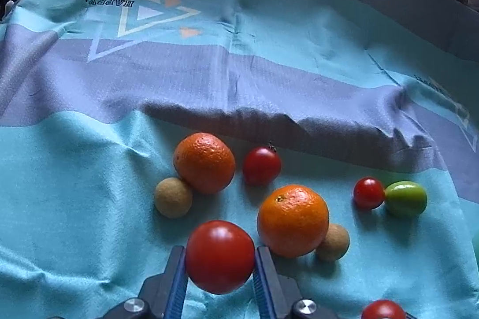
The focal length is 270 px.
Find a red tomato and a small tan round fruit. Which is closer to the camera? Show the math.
Red tomato: at (218, 250), depth: about 10.5 cm
Small tan round fruit: at (172, 194), depth: about 16.7 cm
Compare the depths: 10.5 < 16.7
Closer: red tomato
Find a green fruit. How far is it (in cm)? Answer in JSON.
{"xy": [407, 200], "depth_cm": 19.2}
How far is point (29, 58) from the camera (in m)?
0.23
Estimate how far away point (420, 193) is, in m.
0.19
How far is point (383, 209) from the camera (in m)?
0.21
